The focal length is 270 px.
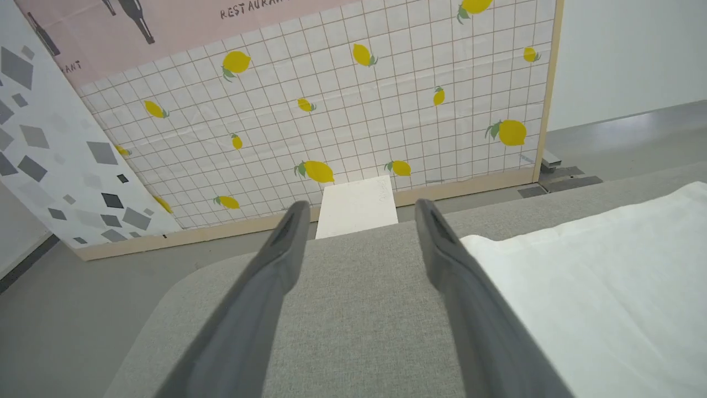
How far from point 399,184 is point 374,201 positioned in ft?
0.52

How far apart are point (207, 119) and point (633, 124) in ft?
5.11

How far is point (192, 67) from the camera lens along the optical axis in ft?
2.29

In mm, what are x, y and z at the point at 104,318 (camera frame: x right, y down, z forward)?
(-840, 442, 886)

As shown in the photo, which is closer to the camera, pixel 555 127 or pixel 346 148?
pixel 346 148

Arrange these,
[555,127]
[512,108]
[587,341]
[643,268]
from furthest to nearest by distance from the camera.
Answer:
1. [555,127]
2. [512,108]
3. [643,268]
4. [587,341]

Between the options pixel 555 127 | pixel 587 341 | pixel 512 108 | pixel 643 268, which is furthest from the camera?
pixel 555 127

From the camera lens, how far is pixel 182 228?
3.389 feet

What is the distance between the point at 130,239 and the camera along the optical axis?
107.6cm

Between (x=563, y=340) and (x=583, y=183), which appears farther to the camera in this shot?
(x=583, y=183)

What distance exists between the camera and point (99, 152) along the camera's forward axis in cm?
83.7

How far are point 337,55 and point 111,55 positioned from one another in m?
0.58

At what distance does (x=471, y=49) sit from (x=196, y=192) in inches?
37.24

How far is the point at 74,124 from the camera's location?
2.558 ft

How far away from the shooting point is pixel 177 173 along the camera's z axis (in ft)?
2.91

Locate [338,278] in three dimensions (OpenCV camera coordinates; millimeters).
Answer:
(-14, 104, 317)

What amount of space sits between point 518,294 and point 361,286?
15.2 cm

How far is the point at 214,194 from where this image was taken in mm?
936

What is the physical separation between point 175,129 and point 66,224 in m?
0.73

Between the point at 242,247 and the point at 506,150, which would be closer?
the point at 506,150

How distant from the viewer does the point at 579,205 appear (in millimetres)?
319

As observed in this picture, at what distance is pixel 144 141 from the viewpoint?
818mm

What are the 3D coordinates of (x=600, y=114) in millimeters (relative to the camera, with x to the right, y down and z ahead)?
(920, -274, 960)
